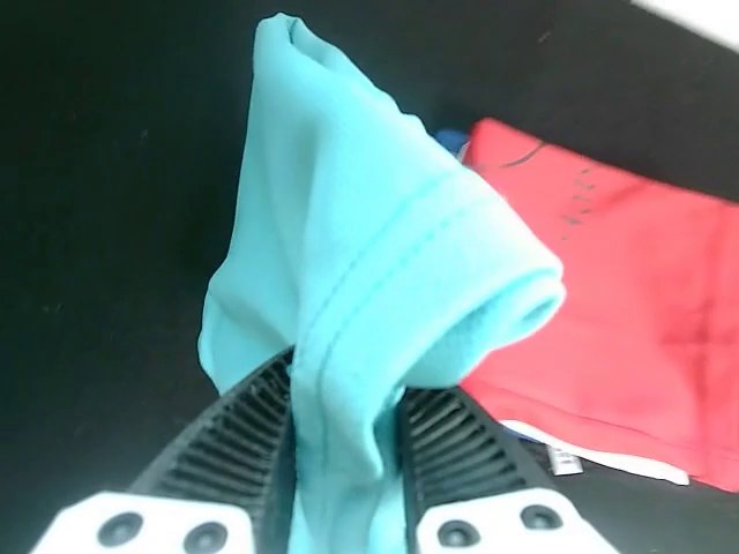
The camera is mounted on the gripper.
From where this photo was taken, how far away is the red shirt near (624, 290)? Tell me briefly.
Somewhere near 27.8 cm.
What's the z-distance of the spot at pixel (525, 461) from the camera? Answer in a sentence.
The camera is 9.0 cm from the spot at pixel (525, 461).
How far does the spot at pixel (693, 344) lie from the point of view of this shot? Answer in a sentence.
It's 28.3 cm away.
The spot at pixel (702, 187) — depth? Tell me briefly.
About 34.1 cm.
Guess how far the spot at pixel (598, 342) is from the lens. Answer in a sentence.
The spot at pixel (598, 342) sits about 27.1 cm away.
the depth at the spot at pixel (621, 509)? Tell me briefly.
32.0 cm or so.
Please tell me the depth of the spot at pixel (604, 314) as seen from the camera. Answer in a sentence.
It's roughly 27.4 cm from the lens.
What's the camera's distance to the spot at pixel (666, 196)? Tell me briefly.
Close to 28.6 cm.
